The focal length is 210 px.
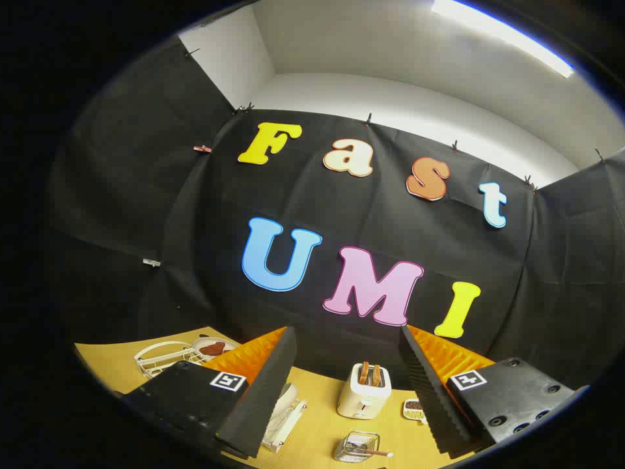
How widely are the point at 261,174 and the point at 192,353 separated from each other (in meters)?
0.926

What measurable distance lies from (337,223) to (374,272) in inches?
10.70

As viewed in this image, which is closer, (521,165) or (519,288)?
(519,288)

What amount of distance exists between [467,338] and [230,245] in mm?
1188

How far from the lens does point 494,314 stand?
0.675 metres

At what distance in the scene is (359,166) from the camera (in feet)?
3.117

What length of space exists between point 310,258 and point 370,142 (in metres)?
0.734

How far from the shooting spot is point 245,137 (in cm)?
108.8

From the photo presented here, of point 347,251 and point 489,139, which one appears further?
point 489,139

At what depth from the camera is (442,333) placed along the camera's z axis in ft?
2.305

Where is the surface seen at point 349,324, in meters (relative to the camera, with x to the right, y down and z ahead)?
(0.132, 0.405, 0.757)

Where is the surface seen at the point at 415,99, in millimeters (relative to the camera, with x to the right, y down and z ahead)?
(669, -1151, 1113)

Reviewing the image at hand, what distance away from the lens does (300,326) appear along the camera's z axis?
2.542 feet

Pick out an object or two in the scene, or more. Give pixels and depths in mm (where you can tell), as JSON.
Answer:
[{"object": "white wire stand", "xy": [163, 355]}, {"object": "white toaster", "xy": [365, 389], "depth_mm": 411}, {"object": "white dish rack", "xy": [284, 417]}, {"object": "wooden table", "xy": [321, 433]}, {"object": "small wire basket", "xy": [356, 448]}]

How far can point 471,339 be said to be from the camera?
2.181ft

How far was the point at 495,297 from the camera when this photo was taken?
2.292 feet

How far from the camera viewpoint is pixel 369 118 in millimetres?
1067
